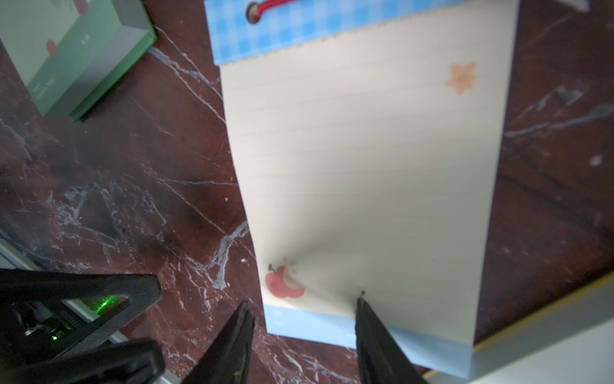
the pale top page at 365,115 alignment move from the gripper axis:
Right 2.1 centimeters, up 7.6 centimeters.
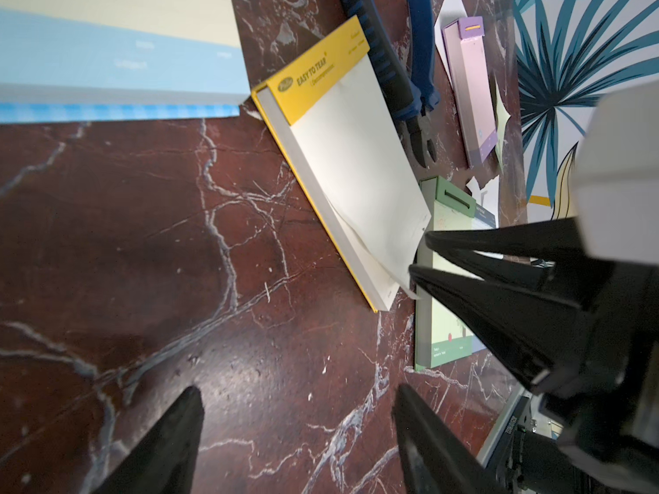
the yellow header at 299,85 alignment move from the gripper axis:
Right 0.1 centimeters, up 8.2 centimeters.
